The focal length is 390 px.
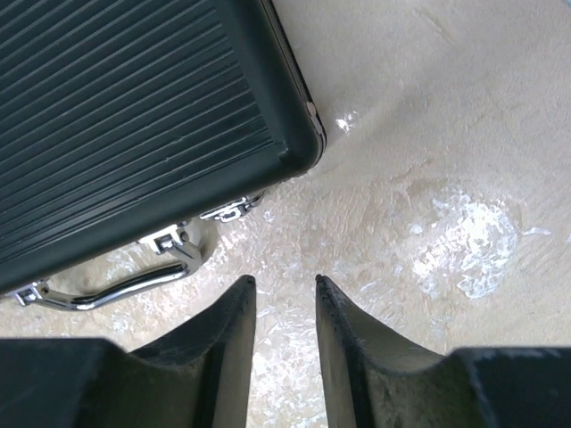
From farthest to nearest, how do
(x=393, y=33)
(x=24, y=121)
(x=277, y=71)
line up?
(x=393, y=33) → (x=24, y=121) → (x=277, y=71)

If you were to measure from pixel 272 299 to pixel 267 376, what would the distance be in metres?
0.06

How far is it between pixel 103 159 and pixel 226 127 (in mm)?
56

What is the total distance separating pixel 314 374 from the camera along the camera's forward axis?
0.24 m

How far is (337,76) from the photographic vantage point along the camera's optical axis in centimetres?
19.5

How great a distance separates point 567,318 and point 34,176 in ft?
0.90

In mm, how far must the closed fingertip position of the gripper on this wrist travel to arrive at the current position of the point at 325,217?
76

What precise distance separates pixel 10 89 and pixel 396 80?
173mm

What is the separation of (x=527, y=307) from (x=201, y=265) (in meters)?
0.19

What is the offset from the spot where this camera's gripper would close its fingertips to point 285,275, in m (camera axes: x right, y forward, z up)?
(0.000, 0.082, -0.009)

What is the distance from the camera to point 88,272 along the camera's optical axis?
258 mm

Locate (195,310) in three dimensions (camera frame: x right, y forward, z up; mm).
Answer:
(-58, 249, -62)

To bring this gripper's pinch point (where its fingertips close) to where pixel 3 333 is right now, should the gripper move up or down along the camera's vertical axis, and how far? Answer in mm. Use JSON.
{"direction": "down", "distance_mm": 62}

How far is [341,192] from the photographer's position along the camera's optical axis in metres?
0.21

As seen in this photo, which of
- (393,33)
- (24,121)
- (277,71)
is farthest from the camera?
(393,33)

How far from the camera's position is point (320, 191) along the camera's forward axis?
21.2 centimetres

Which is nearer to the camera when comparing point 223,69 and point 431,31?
point 223,69

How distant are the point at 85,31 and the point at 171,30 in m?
0.04

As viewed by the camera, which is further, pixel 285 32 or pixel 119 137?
pixel 285 32

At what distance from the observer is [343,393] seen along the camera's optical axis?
0.07 m

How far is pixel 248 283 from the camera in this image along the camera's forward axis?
130mm

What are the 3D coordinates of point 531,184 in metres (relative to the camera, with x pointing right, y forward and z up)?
(0.122, 0.190, 0.015)

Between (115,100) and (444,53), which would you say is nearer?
(115,100)

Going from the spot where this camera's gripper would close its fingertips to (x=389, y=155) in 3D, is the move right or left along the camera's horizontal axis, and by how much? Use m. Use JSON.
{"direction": "right", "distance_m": 0.054}

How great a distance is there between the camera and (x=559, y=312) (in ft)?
0.67

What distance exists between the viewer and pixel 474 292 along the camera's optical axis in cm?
21.0

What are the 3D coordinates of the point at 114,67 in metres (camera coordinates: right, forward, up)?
(-0.067, 0.152, 0.057)
